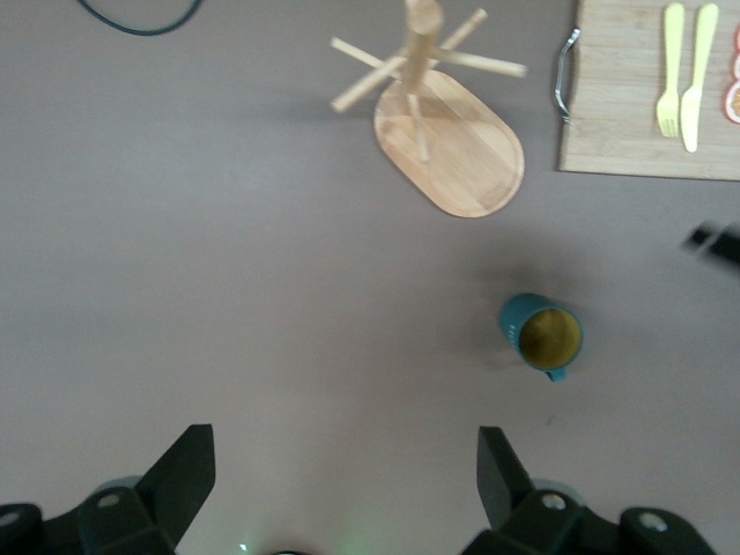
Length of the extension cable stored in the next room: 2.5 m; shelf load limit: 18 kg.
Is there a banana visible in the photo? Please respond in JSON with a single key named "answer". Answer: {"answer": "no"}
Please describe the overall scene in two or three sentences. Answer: The photo looks down on a plain grey surface, with the two black fingers of a gripper at the bottom edge. A blue mug with a yellowish interior lies toward the right, and a wooden stand with several pegs is near the top. A board at the upper right holds a pale yellow-green fork and knife, and part of a dark looped cord is visible at the upper left.
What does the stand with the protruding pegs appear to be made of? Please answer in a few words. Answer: Light-coloured wood
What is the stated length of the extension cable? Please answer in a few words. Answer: 2.5 m
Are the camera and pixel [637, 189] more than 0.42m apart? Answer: Yes.
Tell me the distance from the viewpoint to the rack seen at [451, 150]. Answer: 0.595m.
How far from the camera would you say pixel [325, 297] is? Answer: 0.641m.
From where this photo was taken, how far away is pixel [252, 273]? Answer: 0.638m.
